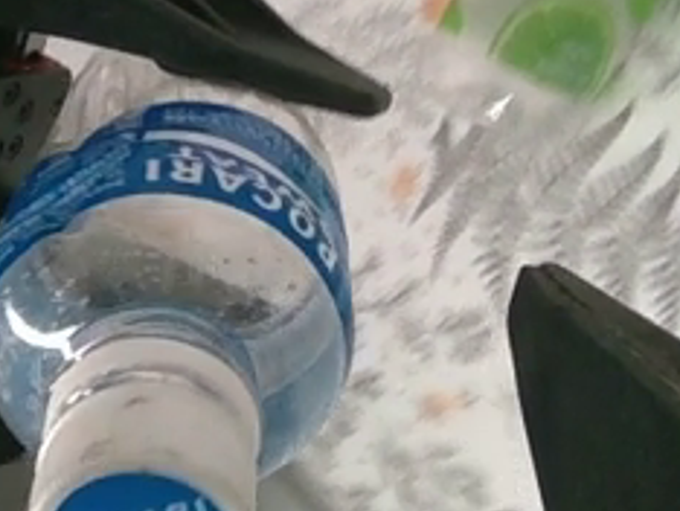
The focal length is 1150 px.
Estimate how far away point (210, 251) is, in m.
0.18
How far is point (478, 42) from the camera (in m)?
0.41
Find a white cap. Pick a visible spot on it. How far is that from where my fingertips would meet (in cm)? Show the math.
Where the fingertips would meet: at (227, 282), depth ≈ 14.9 cm
White cap: at (140, 495), depth ≈ 14.4 cm
Forward = object depth - fingertip depth = 14.4 - 14.9 = -0.5 cm
Right of the fingertips ≈ -1.1 cm
Down from the fingertips ≈ 2.6 cm
Straight-line distance = √(forward² + right² + down²) = √((-0.5)² + (-1.1)² + 2.6²) = 2.9 cm
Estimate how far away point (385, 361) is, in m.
0.49
